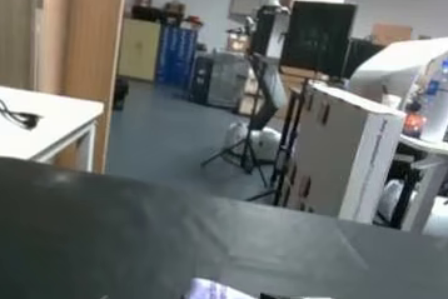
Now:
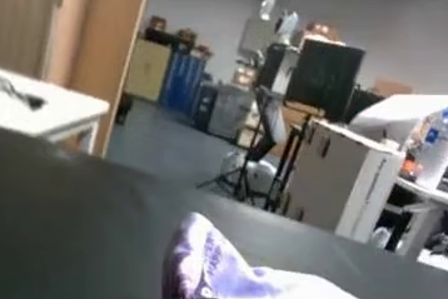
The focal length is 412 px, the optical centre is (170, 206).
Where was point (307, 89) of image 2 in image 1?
[301, 52]
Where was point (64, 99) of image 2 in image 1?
[57, 108]
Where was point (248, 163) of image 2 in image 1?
[252, 132]
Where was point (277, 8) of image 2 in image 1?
out of view
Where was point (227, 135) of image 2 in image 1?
[227, 105]
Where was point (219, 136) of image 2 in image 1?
[219, 107]
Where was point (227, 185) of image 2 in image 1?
[233, 158]
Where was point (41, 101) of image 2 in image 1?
[36, 117]
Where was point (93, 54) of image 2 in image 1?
[81, 48]
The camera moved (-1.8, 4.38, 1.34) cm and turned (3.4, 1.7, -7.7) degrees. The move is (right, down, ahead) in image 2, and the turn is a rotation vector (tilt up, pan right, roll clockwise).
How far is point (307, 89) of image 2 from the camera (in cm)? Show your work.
In image 1: (301, 52)
Lens distortion: small
With the camera's turn undone = (301, 52) rotated by (-3.4, -1.7, 7.7) degrees = (303, 98)
Parallax in y = 98 - 89 = 9 px, too small to triangulate
Depth: about 214.9 cm
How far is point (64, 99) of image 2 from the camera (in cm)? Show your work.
In image 1: (57, 108)
Lens distortion: small
With the camera's turn undone = (57, 108) rotated by (-3.4, -1.7, 7.7) degrees = (58, 118)
Parallax in y = 118 - 99 = 19 px
Pixels from centre = 118 - 206 = -88 px
Depth = (focal length * move down - pixels from centre * move ahead) / parallax = (412 * 4.38 - (-88) * 1.34) / 19 = (1804.56 - (-117.92)) / 19 = 1922.48 / 19 = 101.2 cm
